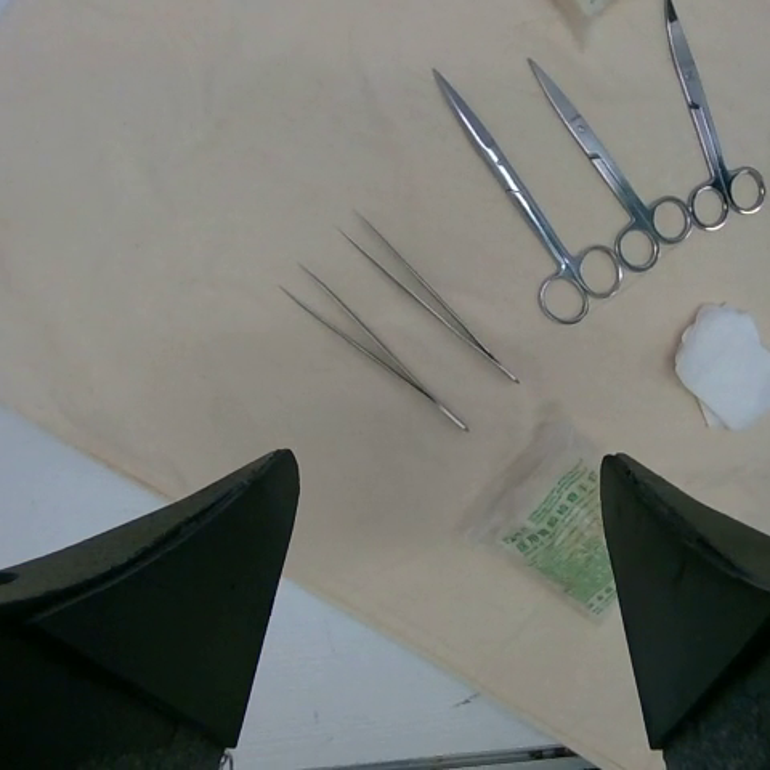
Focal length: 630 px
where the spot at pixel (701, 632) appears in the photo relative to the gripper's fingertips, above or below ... Below.
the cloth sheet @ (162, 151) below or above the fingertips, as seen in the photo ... Above.
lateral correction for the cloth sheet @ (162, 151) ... Left.
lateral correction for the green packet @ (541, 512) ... Right.
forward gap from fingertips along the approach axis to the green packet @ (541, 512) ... 9.3 cm.
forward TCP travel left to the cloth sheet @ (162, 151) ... 21.4 cm.
